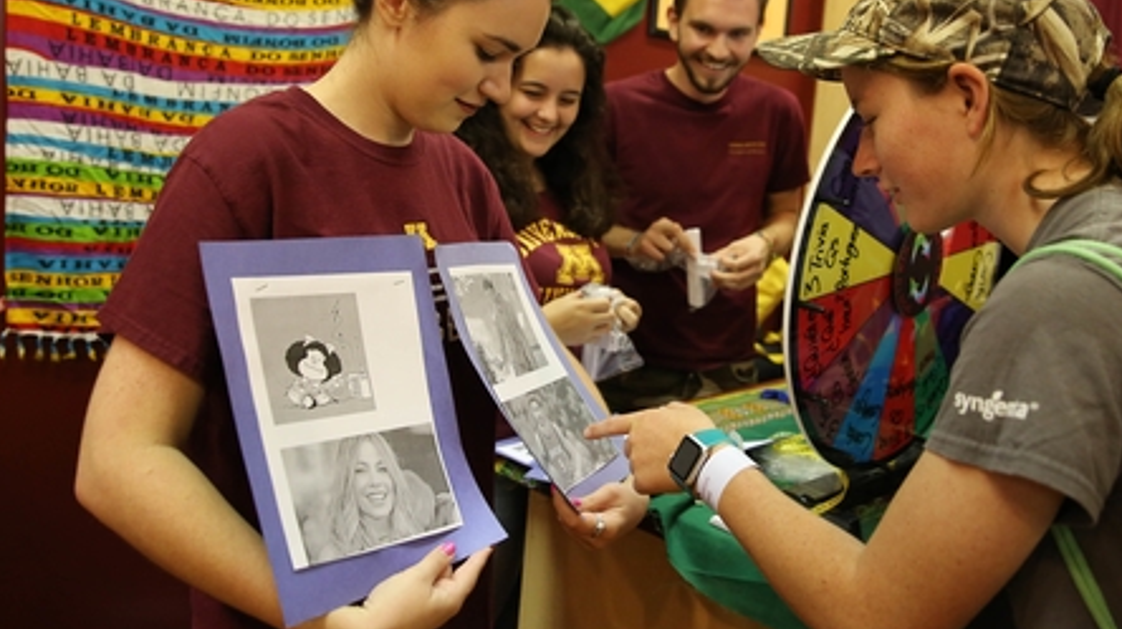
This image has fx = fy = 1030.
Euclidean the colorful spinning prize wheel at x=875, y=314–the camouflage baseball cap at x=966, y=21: 37.6 centimeters
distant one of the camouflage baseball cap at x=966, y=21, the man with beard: the man with beard
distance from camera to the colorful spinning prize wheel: 110.5 centimeters
